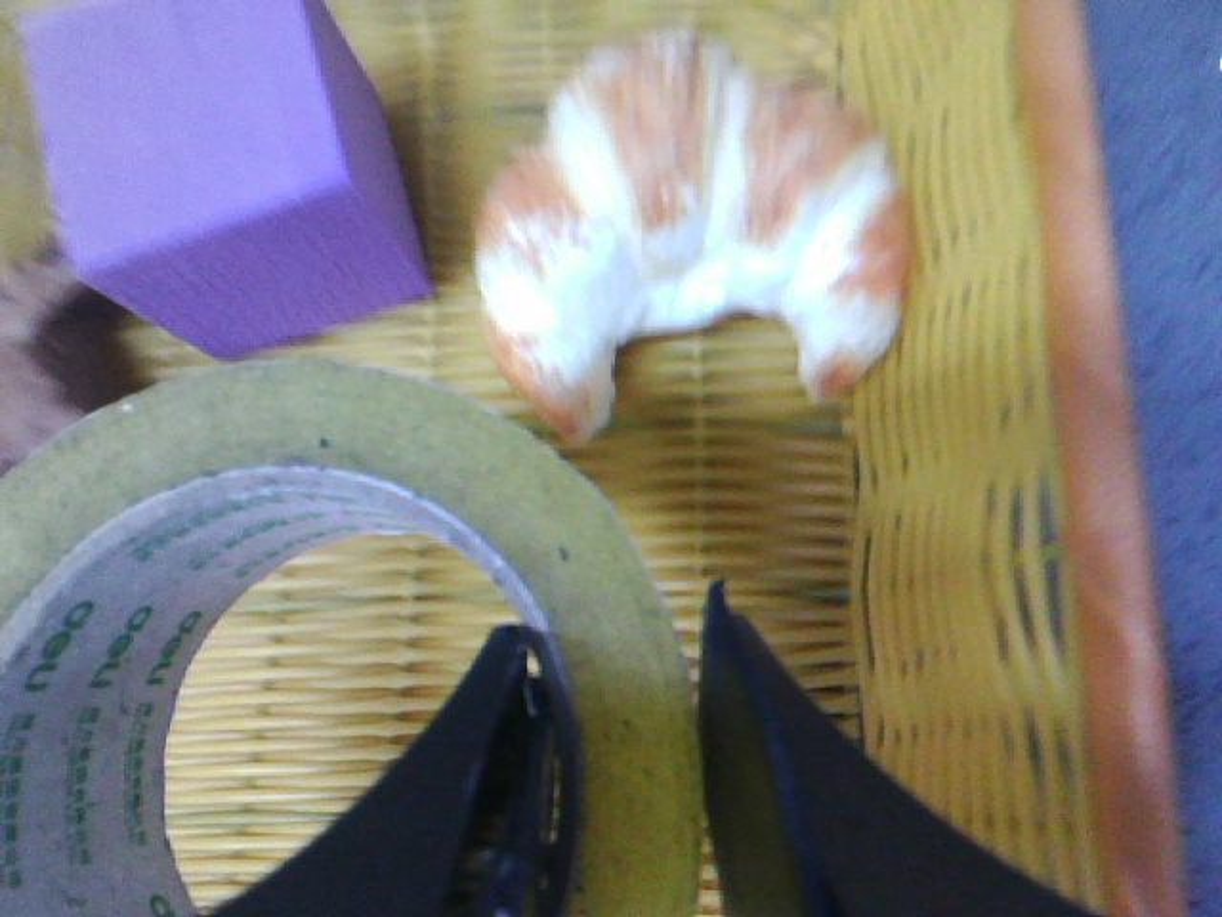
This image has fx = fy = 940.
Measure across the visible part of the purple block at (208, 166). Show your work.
True size: about 7.9 cm
Edges: (58, 206), (383, 120)
Apparent size = sqrt((383 - 58)^2 + (206 - 120)^2) = 336 px
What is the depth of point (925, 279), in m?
0.207
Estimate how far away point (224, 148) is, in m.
0.192
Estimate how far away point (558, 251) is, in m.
0.204
